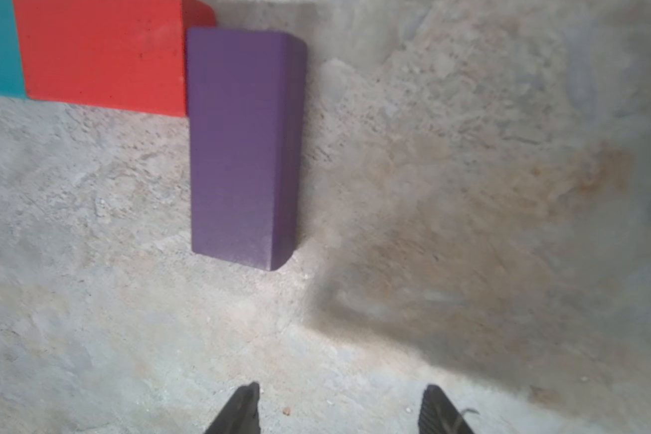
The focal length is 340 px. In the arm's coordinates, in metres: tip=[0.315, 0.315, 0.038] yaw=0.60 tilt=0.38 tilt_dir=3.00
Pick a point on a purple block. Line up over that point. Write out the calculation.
Purple block: at (243, 145)
Where the gripper would land: (358, 349)
Error right in the image ≈ -0.030 m
Error up in the image ≈ 0.064 m
Image right, in the arm's axes = (cos(yaw), sin(yaw)) = (cos(0.60), sin(0.60)) = (0.825, 0.565)
Image up, in the arm's axes = (-sin(yaw), cos(yaw)) = (-0.565, 0.825)
Move = error right × image right + error up × image up = -0.030 × (0.825, 0.565) + 0.064 × (-0.565, 0.825) = (-0.061, 0.036) m
Goal = tip + move = (0.315, 0.315) + (-0.061, 0.036) = (0.254, 0.351) m
Distance to move = √((-0.061)² + 0.036²) = 0.071 m
Already lined up (within 0.02 m)? 0.071 ≥ 0.02, so no
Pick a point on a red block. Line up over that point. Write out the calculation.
Red block: at (100, 53)
Where the gripper would land: (358, 349)
Error right in the image ≈ -0.075 m
Error up in the image ≈ 0.089 m
Image right, in the arm's axes = (cos(yaw), sin(yaw)) = (cos(0.60), sin(0.60)) = (0.825, 0.565)
Image up, in the arm's axes = (-sin(yaw), cos(yaw)) = (-0.565, 0.825)
Move = error right × image right + error up × image up = -0.075 × (0.825, 0.565) + 0.089 × (-0.565, 0.825) = (-0.112, 0.031) m
Goal = tip + move = (0.315, 0.315) + (-0.112, 0.031) = (0.203, 0.346) m
Distance to move = √((-0.112)² + 0.031²) = 0.116 m
Already lined up (within 0.02 m)? 0.116 ≥ 0.02, so no
